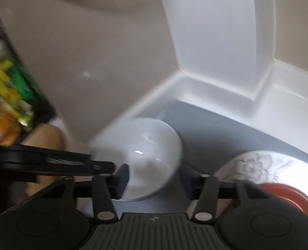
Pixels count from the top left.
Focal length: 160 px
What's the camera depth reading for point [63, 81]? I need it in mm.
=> Approximately 181 millimetres
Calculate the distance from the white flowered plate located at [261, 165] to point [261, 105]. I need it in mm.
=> Approximately 146 millimetres
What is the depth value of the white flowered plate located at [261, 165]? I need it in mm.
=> Approximately 170 millimetres
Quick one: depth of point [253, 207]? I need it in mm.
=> Approximately 55 millimetres
